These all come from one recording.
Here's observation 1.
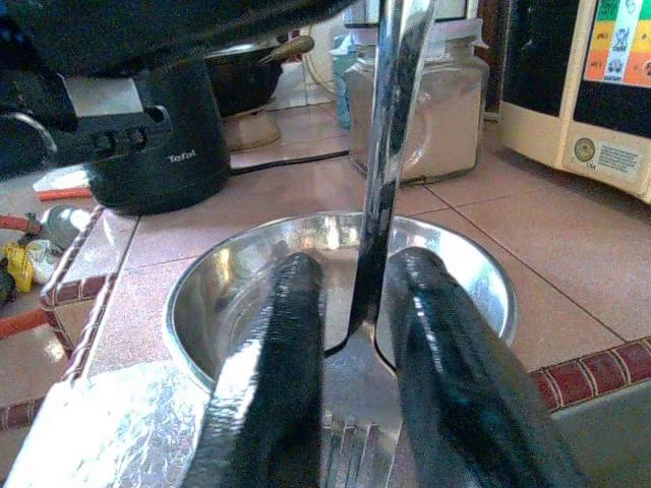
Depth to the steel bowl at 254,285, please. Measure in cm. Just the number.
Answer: 26.2
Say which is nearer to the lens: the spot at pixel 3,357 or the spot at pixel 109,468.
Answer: spot at pixel 109,468
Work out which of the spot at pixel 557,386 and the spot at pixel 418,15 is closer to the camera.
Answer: spot at pixel 418,15
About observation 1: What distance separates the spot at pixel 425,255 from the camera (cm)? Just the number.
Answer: 9.1
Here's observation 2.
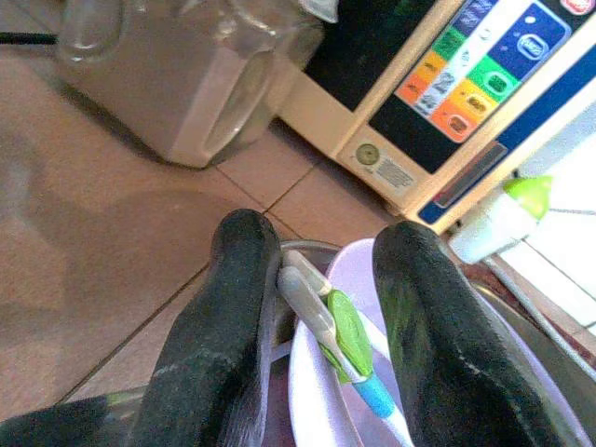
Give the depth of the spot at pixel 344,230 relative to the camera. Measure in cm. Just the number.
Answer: 30.4
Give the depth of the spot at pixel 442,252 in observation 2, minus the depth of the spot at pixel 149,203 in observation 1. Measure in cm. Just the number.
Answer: -32.1
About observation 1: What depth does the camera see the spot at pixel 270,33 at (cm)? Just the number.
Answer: 7.2
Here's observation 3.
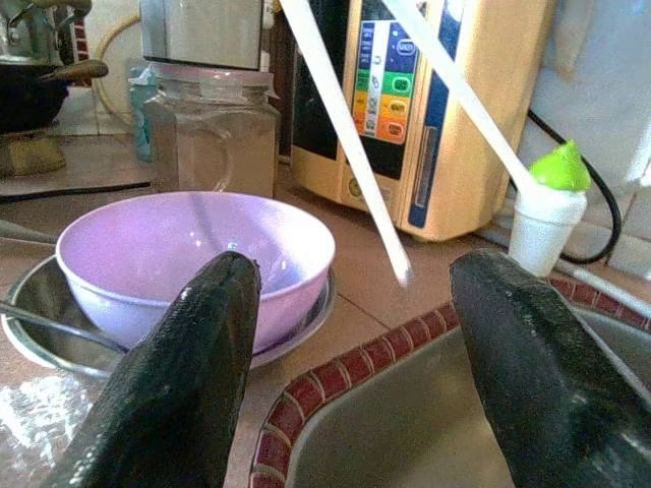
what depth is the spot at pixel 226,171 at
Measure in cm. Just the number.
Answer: 40.7
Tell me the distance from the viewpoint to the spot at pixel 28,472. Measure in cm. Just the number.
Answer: 16.3
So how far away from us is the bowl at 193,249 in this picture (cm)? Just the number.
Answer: 27.3
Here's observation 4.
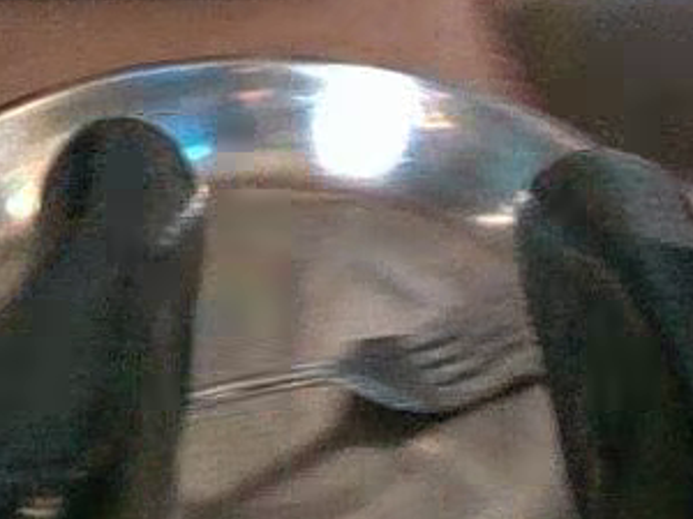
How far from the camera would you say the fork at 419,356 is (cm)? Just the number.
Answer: 22.2
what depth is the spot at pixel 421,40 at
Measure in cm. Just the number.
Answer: 35.2
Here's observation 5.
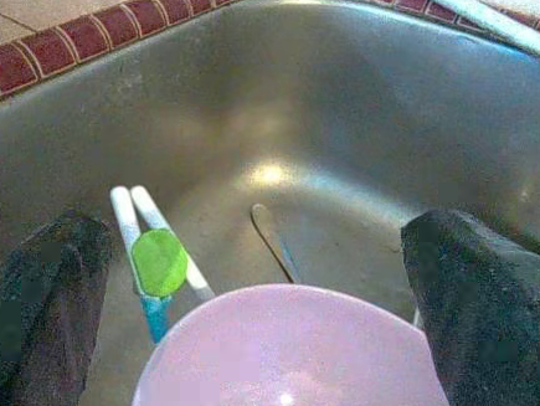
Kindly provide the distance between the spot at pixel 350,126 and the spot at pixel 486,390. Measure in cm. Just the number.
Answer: 26.6
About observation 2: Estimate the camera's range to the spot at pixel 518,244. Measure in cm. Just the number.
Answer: 48.1
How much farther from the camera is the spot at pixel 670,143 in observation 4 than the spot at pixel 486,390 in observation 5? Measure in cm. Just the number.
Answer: 40.3
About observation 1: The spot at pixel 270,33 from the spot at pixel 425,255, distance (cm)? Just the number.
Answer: 5.4
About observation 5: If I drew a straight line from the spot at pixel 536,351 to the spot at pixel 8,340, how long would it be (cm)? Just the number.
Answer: 6.6
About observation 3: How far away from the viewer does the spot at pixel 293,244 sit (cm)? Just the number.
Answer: 26.8
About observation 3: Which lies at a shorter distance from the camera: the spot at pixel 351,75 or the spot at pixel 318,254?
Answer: spot at pixel 318,254
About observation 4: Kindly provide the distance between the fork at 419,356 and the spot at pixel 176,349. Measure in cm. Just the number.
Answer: 14.8
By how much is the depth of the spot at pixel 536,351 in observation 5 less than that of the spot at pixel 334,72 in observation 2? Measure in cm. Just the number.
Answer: 23.4
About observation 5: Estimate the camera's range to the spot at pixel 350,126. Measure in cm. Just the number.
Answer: 32.9
